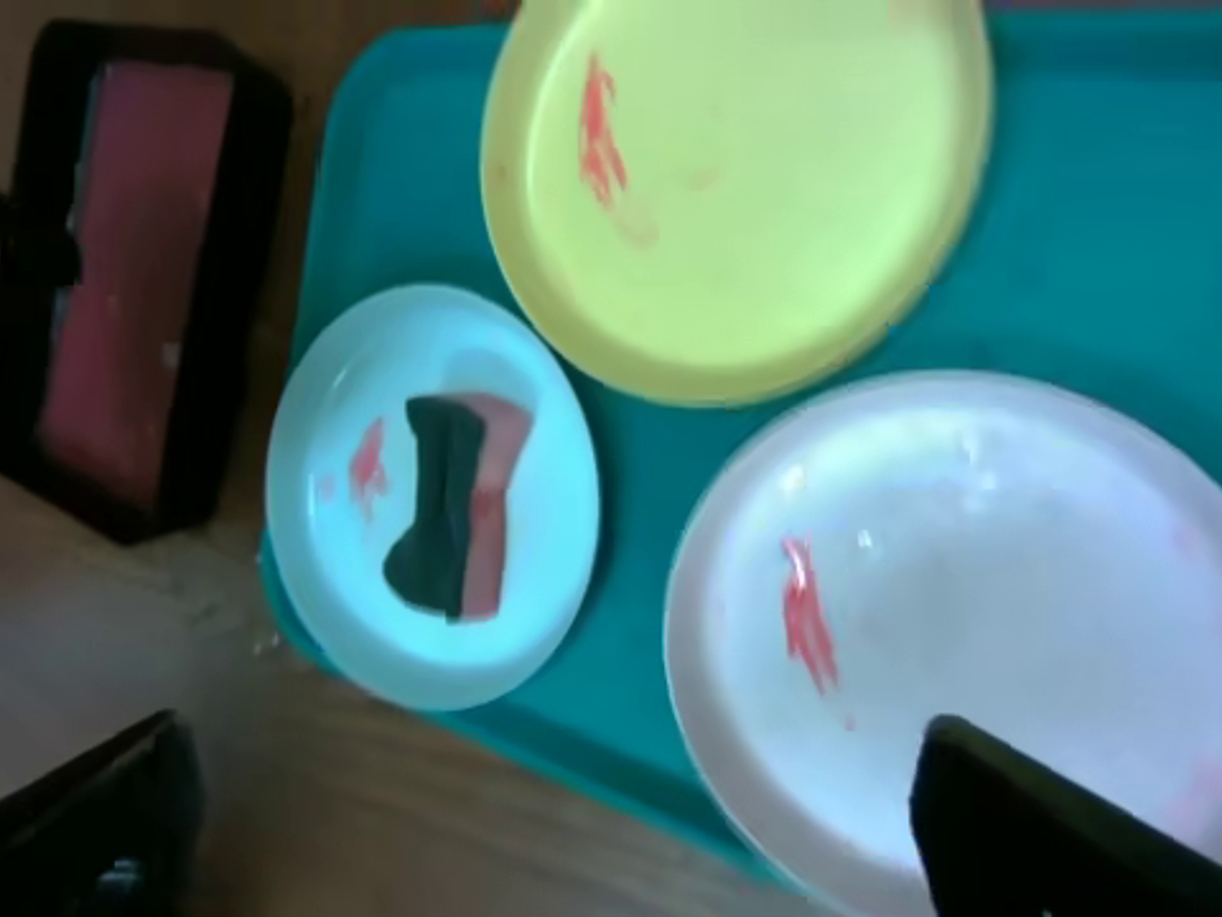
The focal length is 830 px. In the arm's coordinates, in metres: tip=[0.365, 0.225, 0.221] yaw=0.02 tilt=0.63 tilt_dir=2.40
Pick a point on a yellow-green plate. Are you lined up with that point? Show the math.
Yellow-green plate: pixel (734, 141)
Going straight down, the gripper lands at: (850, 551)
Offset right in the picture ≈ -0.041 m
Offset up in the picture ≈ 0.150 m
Picture right, in the arm's axes = (cos(yaw), sin(yaw)) = (cos(0.02), sin(0.02)) = (1.000, 0.020)
Picture up, in the arm's axes = (-sin(yaw), cos(yaw)) = (-0.020, 1.000)
Move = offset right × picture right + offset up × picture up = -0.041 × (1.000, 0.020) + 0.150 × (-0.020, 1.000) = (-0.044, 0.149) m
Target = tip + move = (0.365, 0.225) + (-0.044, 0.149) = (0.321, 0.374) m
Length of the move = √((-0.044)² + 0.149²) = 0.155 m
Lined up (within 0.02 m)? 0.155 ≥ 0.02, so no
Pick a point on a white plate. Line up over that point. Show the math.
White plate: pixel (1057, 597)
Going straight down, the gripper lands at: (850, 551)
Offset right in the picture ≈ 0.063 m
Offset up in the picture ≈ -0.010 m
Picture right, in the arm's axes = (cos(yaw), sin(yaw)) = (cos(0.02), sin(0.02)) = (1.000, 0.020)
Picture up, in the arm's axes = (-sin(yaw), cos(yaw)) = (-0.020, 1.000)
Move = offset right × picture right + offset up × picture up = 0.063 × (1.000, 0.020) + (-0.010) × (-0.020, 1.000) = (0.063, -0.009) m
Target = tip + move = (0.365, 0.225) + (0.063, -0.009) = (0.428, 0.216) m
Length of the move = √(0.063² + (-0.009)²) = 0.064 m
Already lined up (within 0.02 m)? 0.064 ≥ 0.02, so no
